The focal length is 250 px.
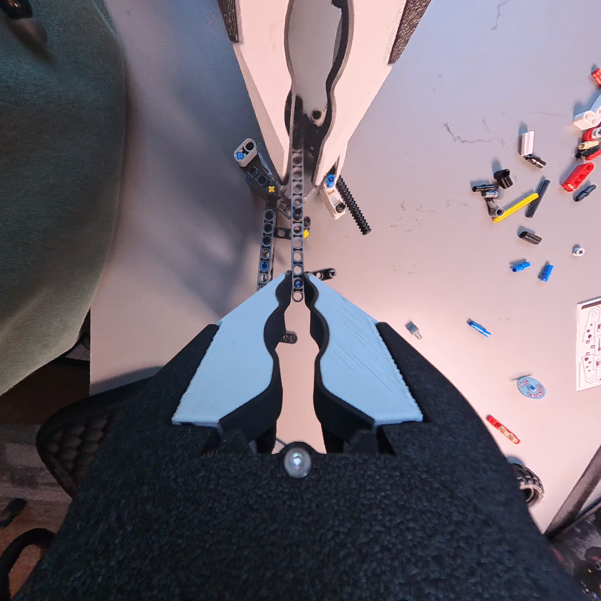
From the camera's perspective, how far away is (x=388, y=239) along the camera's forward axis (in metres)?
0.222

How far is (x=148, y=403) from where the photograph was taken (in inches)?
2.64

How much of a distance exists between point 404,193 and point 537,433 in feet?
1.053

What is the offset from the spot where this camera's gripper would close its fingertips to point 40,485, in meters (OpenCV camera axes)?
(-1.141, 0.826, 0.954)

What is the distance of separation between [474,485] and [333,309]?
66 millimetres

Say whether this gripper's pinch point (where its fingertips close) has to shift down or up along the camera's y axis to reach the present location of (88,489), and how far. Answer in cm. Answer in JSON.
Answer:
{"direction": "down", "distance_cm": 5.3}

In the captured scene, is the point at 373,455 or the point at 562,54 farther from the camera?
the point at 562,54

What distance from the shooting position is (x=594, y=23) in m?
0.188

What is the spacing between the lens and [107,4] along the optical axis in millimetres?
167

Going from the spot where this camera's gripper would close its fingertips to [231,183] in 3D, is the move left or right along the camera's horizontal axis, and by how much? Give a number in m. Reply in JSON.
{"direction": "left", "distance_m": 0.055}

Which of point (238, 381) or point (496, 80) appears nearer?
point (238, 381)

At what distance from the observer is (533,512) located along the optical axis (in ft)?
1.093

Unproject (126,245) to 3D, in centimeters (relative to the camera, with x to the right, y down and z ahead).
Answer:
(-14.4, -4.5, 20.9)

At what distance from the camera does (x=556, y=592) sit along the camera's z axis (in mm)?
40

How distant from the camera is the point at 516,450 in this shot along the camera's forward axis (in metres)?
0.300

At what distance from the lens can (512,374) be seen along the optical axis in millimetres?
270

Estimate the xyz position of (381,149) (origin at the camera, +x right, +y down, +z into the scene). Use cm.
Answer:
(6.5, -12.1, 20.2)

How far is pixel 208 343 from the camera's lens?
86 millimetres

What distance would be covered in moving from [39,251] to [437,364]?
1.072ft

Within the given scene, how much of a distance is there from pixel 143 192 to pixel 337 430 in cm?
22.1

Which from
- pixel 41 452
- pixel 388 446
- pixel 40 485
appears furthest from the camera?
pixel 40 485

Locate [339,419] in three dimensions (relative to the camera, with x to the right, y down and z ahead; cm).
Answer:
(1.1, 3.3, 7.1)

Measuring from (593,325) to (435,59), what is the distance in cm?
29.4

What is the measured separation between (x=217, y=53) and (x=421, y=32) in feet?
0.485

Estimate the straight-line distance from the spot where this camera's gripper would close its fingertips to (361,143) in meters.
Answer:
0.129

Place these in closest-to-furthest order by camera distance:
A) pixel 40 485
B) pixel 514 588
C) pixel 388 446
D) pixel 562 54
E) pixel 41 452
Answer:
pixel 514 588, pixel 388 446, pixel 562 54, pixel 41 452, pixel 40 485
